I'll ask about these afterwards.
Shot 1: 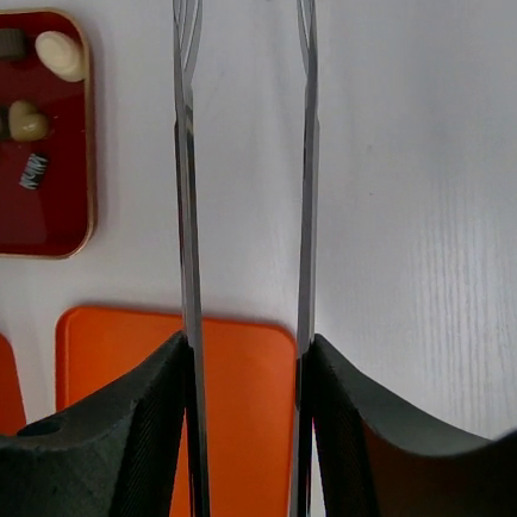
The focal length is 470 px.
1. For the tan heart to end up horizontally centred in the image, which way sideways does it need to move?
right
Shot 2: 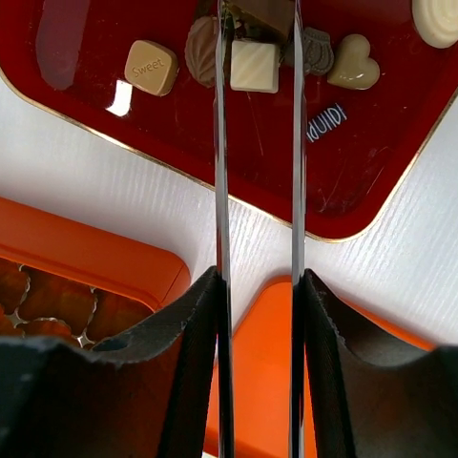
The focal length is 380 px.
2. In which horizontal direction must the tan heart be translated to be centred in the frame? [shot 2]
left
